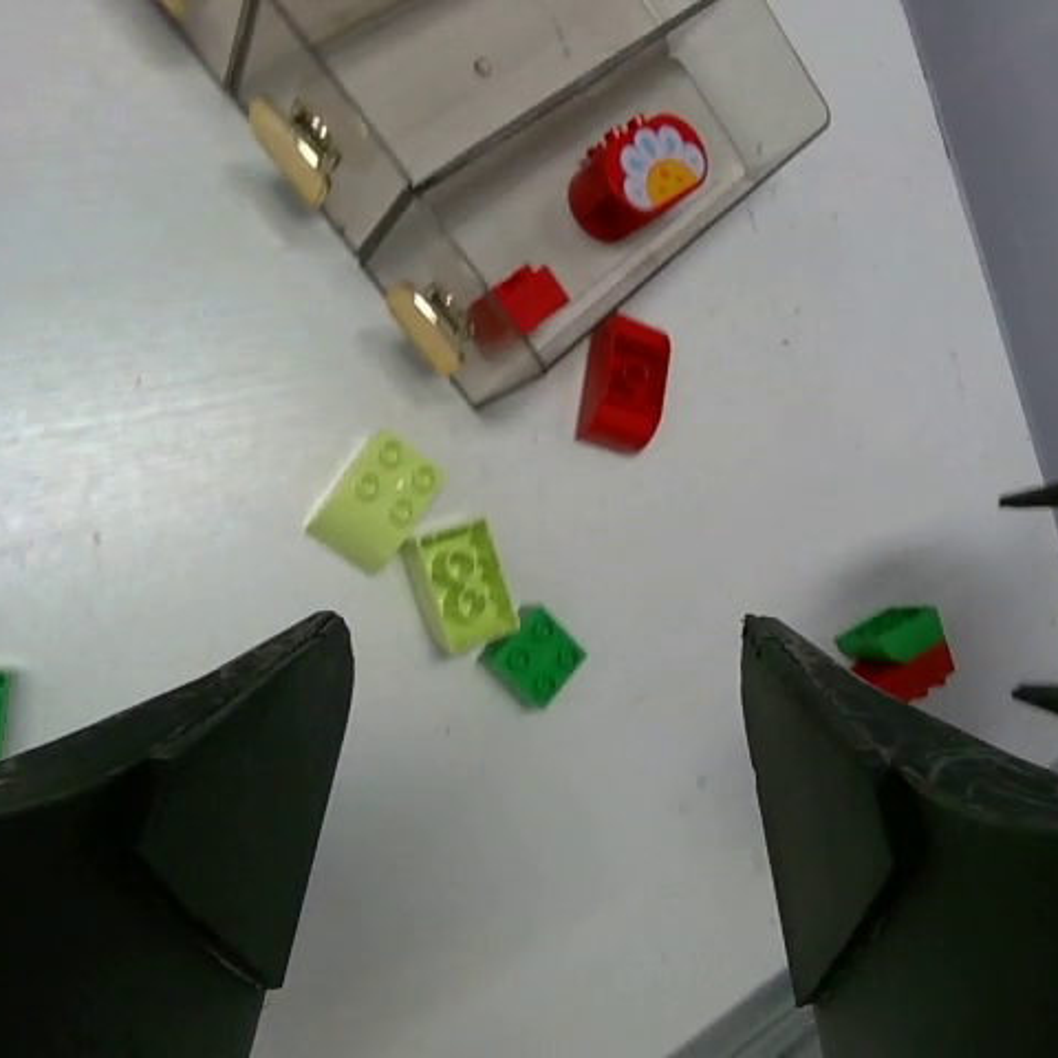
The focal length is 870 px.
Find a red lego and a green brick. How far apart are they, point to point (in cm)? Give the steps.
Red lego: at (627, 362), depth ≈ 39.6 cm
Green brick: at (382, 494), depth ≈ 33.2 cm
Gap in the image plane ≈ 11.7 cm
Depth gap = 39.6 - 33.2 = 6.4 cm
Straight-line distance = √(gap in the image plane² + depth gap²) = √(11.7² + 6.4²) = 13.3 cm
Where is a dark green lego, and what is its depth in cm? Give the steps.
Location: (895, 633)
Edges: (840, 634), (942, 634)
Size in pixels = 942 - 840 = 102 px
True size ≈ 5.2 cm
Distance = focal length × true size / size in pixels = 870 × 5.2 / 102 = 44.4 cm
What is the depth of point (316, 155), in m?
0.31
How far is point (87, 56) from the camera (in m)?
0.31
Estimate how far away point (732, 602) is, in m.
0.43
